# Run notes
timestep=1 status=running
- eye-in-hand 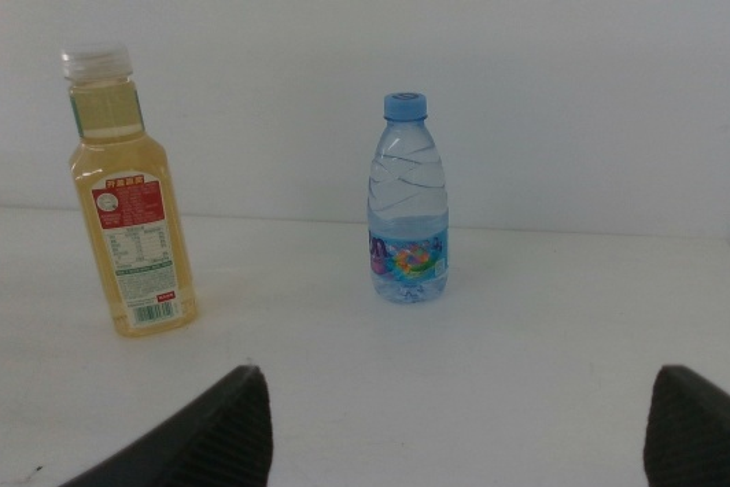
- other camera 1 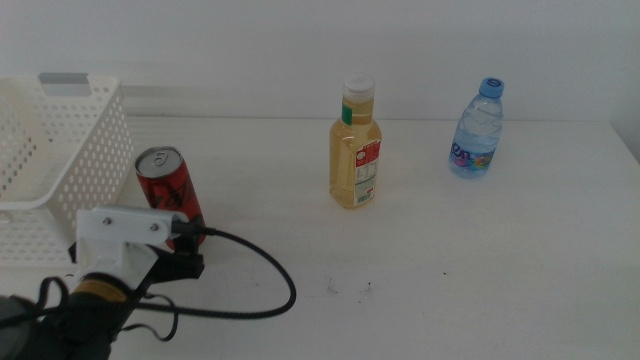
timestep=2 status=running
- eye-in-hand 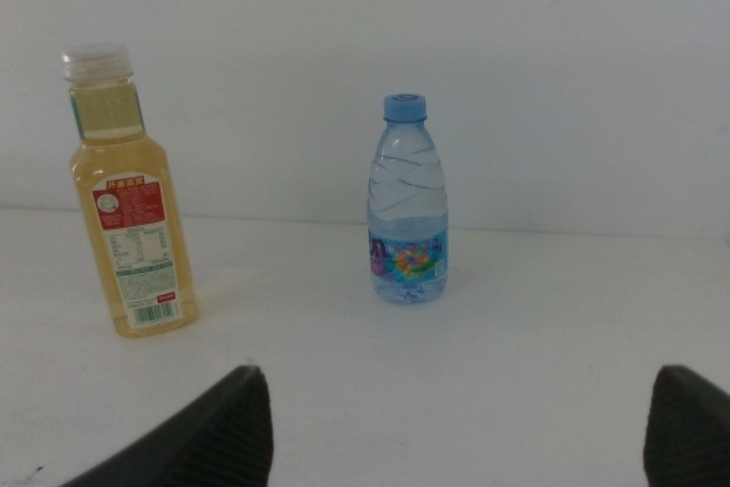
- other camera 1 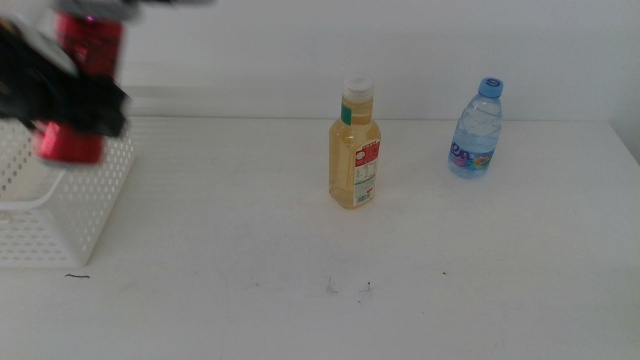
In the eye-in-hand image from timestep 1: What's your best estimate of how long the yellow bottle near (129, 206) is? roughly 20.1 cm
